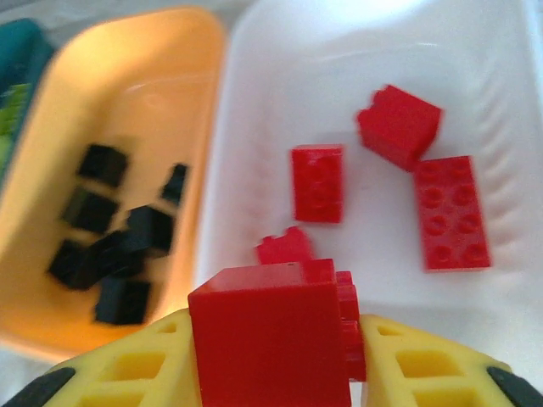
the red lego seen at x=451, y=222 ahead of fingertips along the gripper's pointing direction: 9.0 centimetres
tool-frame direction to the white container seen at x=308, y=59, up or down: up
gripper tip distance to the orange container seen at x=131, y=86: 29.7 centimetres
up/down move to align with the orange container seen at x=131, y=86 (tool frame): up by 3.9 centimetres
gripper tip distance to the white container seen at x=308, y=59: 21.8 centimetres
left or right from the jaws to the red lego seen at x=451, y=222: right
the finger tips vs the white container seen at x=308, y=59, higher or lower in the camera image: lower
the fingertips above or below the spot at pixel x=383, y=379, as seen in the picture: above
